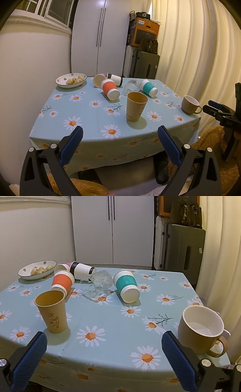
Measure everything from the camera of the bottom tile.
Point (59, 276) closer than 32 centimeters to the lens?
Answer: No
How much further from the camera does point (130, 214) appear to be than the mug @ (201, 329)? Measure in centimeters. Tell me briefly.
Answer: It's 120.5 centimeters farther away.
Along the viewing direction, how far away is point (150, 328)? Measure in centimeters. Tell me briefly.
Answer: I'd estimate 33.5 centimeters.
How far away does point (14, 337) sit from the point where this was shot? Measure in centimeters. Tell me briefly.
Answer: Around 27.3 centimeters.
